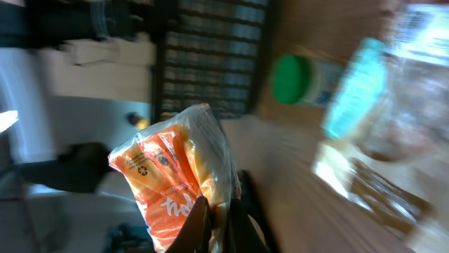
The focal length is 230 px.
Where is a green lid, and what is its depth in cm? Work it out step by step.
Location: (292, 74)
Edges: (291, 55), (291, 102)
Size in the image = 102 - 55 = 47 px
Real size ~ 6.1 cm
Depth = focal length * real size / size in the image = 230 * 6.1 / 47 = 29.9 cm
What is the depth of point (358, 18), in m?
0.297
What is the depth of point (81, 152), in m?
0.418
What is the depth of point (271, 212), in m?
0.491
